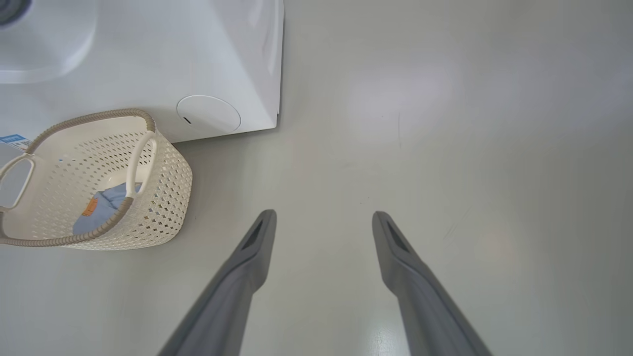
Q: Along the optical axis, what's the offset from the point at <566, 247> to the point at <134, 297>?
A: 8.2 cm
Q: Along the optical axis, what's the offset from the point at <497, 284> to the point at <256, 66>?
A: 6.2 cm
Q: Along the optical axis, what's the offset from the point at <149, 79> to the point at <52, 191>?
A: 8.6 cm
Q: Less than 26 cm between the lens and the point at <439, 241>? Reply YES or NO.
A: NO
Q: Estimate how far the point at <256, 66> lies from the point at <497, 284> in the physical scene.
A: 47.6 cm
